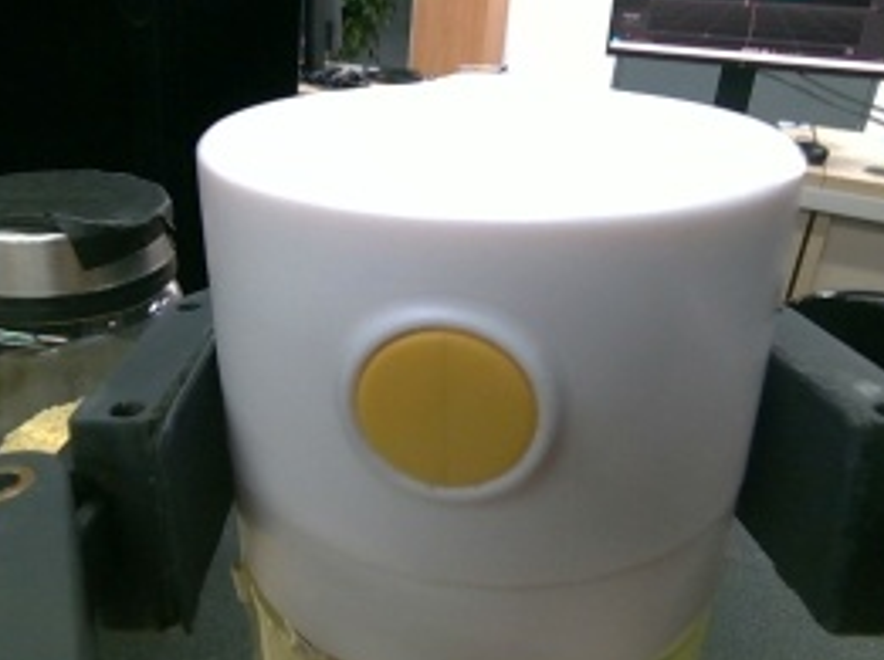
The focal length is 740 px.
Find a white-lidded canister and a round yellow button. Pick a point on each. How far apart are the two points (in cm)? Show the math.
White-lidded canister: pixel (499, 238), depth ≈ 5.5 cm
Round yellow button: pixel (445, 404), depth ≈ 6.0 cm
Offset in the image plane ≈ 1.4 cm
Depth offset = 6.0 - 5.5 = 0.5 cm
Total distance = sqrt(offset in the image plane^2 + depth offset^2) = sqrt(1.4^2 + 0.5^2) = 1.5 cm
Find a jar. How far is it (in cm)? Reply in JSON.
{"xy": [49, 242], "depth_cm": 15.6}
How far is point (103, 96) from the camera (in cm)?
147.2
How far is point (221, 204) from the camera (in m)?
0.065
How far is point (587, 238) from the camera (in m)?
0.055
